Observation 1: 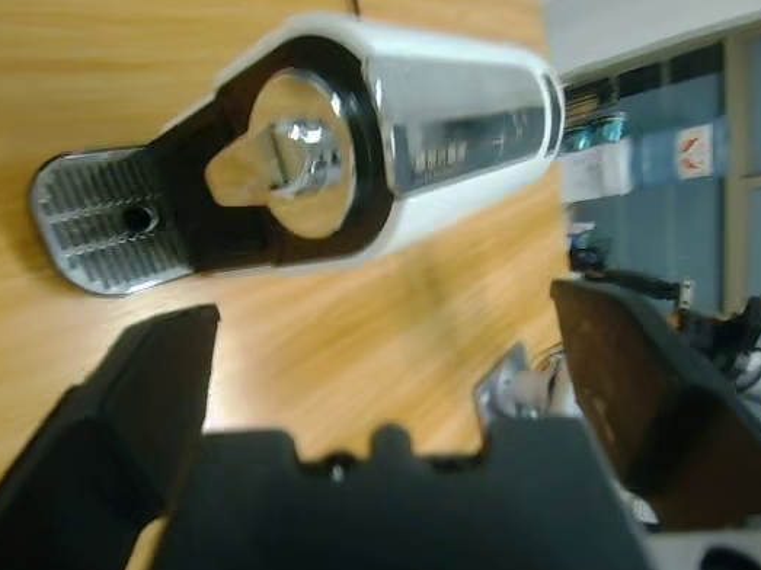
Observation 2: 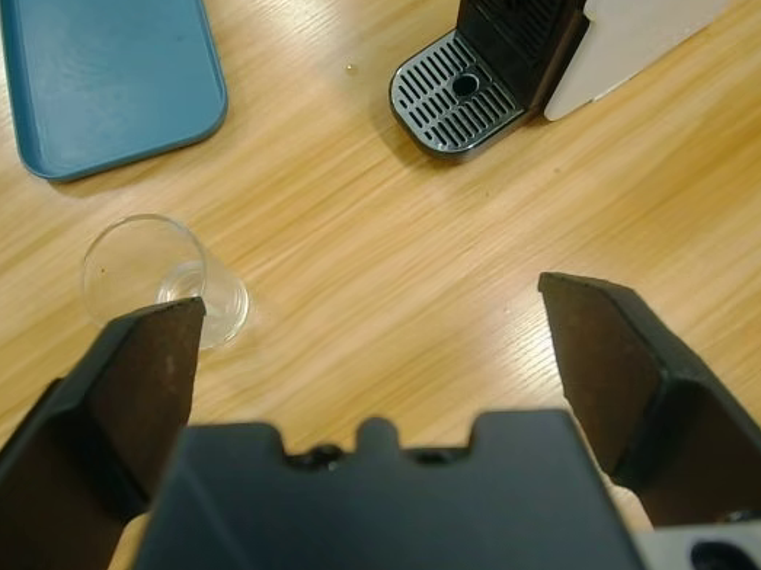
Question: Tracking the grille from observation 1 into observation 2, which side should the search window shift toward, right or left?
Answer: right

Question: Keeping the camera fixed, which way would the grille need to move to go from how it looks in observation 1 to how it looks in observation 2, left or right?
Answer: right

